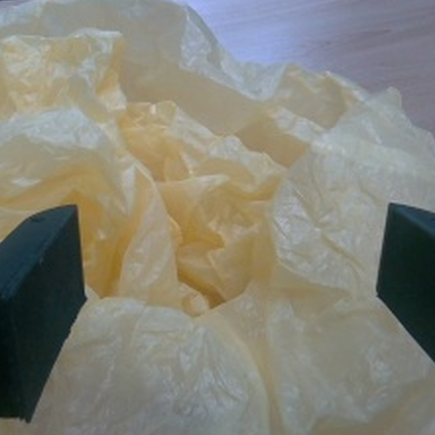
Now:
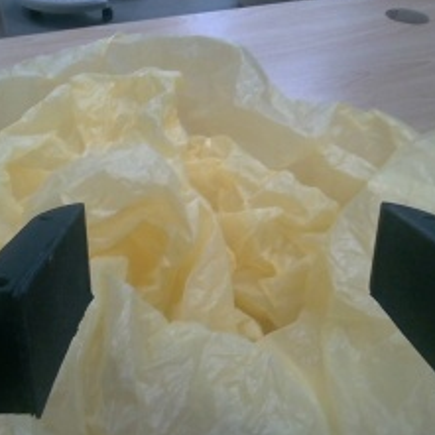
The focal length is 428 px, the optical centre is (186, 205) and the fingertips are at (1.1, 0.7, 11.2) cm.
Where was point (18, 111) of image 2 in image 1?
out of view
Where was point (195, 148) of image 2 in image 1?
[140, 116]
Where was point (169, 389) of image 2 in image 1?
[94, 370]
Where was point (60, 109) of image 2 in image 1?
out of view
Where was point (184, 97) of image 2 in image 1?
[127, 61]
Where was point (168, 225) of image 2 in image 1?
[101, 195]
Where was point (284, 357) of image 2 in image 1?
[230, 331]
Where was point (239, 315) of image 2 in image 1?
[184, 290]
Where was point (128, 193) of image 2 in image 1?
[52, 160]
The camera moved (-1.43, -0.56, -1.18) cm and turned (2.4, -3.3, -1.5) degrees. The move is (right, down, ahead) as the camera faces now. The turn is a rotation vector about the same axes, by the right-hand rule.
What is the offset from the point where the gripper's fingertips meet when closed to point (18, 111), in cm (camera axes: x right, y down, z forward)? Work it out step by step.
Same point in image 1: out of view, so can't triangulate
Depth: about 21.7 cm
Right of the camera = (x - centre x) * depth / focal length = (18 - 186) * 21.7 / 428 = -8.5 cm
Down from the camera = (y - centre y) * depth / focal length = (111 - 205) * 21.7 / 428 = -4.8 cm
From the fingertips = (right, down, depth) - fingertips = (-8.5, -4.8, 21.7) - (1.1, 0.7, 11.2) = (-9.6, -5.5, 10.5) cm
Between the fingers? no
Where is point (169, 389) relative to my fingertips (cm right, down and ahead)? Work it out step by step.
Same point in image 1: (94, 370)
Lens distortion: small
Without the rotation = (94, 370) rotated by (-2.4, 3.3, 1.5) degrees = (114, 387)
Parallax in x = 114 - 169 = -55 px
Pixels from centre = 114 - 186 = -72 px
Depth = (focal length * move right - pixels from centre * move ahead) / parallax = (428 * (-1.43) - (-72) * (-1.18)) / (-55) = (-612.04 - 84.96) / (-55) = -697 / (-55) = 12.7 cm
Right of the camera = (x - centre x) * depth / focal length = (169 - 186) * 12.7 / 428 = -0.5 cm
Down from the camera = (y - centre y) * depth / focal length = (389 - 205) * 12.7 / 428 = 5.5 cm
From the fingertips = (right, down, depth) - fingertips = (-0.5, 5.5, 12.7) - (1.1, 0.7, 11.2) = (-1.6, 4.8, 1.5) cm
Between the fingers? no
